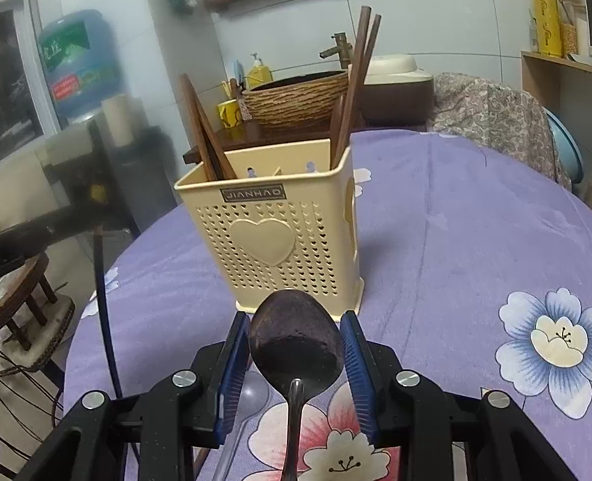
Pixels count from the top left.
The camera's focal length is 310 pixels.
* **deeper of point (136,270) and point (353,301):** point (136,270)
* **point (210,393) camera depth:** 3 inches
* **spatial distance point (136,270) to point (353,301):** 13 inches
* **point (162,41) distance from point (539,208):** 45 inches
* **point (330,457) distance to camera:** 7 inches
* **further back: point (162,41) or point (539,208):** point (162,41)
